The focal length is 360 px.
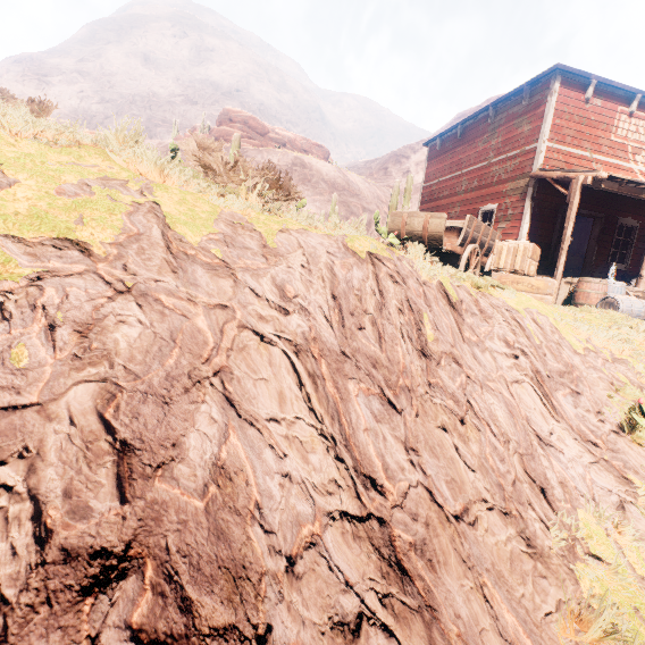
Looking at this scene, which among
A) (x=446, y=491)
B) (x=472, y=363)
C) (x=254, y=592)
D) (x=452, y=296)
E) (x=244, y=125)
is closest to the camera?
(x=254, y=592)

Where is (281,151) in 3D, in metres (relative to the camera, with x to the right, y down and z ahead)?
(-4.94, -20.43, 42.95)

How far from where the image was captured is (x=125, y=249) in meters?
1.98

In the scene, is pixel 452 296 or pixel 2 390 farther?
pixel 452 296

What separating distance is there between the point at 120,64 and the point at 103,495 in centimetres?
9960

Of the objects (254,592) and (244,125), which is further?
(244,125)

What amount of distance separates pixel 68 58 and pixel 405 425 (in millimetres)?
103665

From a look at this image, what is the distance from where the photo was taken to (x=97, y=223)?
6.61 feet

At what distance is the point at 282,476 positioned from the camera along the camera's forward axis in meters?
1.64

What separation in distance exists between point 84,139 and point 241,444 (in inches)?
114

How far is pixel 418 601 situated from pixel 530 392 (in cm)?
278

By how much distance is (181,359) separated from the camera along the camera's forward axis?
1.61 metres

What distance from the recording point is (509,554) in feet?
8.01

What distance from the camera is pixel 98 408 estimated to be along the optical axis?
1.22 meters

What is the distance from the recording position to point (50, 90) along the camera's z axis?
2686 inches

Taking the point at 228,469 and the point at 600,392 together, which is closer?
the point at 228,469

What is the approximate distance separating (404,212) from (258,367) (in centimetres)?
587

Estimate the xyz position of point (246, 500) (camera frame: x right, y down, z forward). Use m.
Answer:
(-0.28, 0.66, 1.36)

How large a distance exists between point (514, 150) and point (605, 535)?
12.8 m

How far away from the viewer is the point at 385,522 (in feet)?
6.42

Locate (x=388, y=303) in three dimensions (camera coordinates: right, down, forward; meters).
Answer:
(0.62, -0.18, 3.35)

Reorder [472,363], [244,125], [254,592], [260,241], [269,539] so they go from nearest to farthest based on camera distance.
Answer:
[254,592]
[269,539]
[260,241]
[472,363]
[244,125]

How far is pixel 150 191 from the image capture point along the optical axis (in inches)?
110
